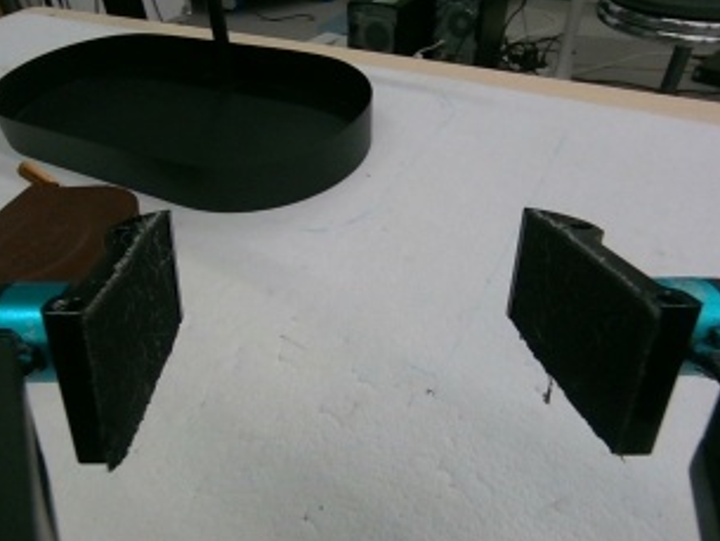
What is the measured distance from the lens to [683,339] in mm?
76

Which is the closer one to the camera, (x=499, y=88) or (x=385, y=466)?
(x=385, y=466)

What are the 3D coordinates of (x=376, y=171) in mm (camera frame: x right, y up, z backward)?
(9, 58, -305)

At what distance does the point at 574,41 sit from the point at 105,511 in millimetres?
1822

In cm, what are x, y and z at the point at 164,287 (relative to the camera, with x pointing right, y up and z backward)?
(-3.8, -0.3, -9.7)

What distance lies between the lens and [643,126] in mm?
334

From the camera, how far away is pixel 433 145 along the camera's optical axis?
0.324 metres

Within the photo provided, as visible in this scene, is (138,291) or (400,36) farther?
(400,36)

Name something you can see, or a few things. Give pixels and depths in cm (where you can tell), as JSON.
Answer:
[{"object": "pouch", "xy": [15, 256], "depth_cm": 21.5}, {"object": "tray", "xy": [192, 166]}]

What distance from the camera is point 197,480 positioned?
169 mm

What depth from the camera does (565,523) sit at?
0.530 ft

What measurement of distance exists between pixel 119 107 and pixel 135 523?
0.328m

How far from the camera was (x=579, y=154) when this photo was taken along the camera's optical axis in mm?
311

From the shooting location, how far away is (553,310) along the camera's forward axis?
99 mm

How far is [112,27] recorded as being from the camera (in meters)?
0.538

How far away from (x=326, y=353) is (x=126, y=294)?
135 millimetres

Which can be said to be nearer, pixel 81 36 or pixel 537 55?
pixel 81 36

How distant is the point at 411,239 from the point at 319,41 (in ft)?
5.729
